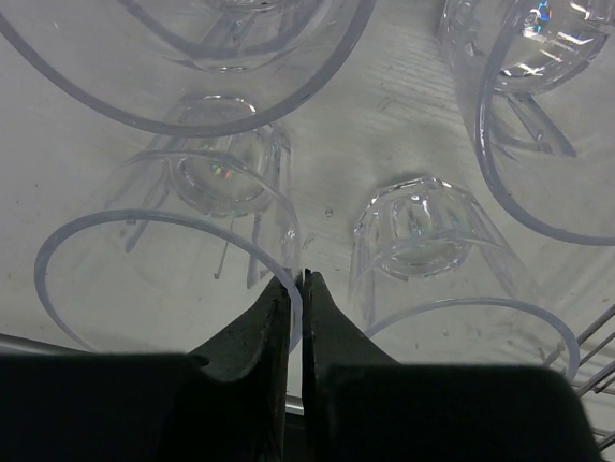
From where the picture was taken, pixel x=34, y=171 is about 21.1 centimetres away.
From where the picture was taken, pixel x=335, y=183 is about 20.5 centimetres away.
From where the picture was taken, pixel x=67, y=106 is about 18.9 centimetres away.
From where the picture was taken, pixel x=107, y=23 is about 16.6 centimetres away.
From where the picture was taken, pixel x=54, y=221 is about 23.0 centimetres away.
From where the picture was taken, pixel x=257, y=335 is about 9.6 centimetres away.
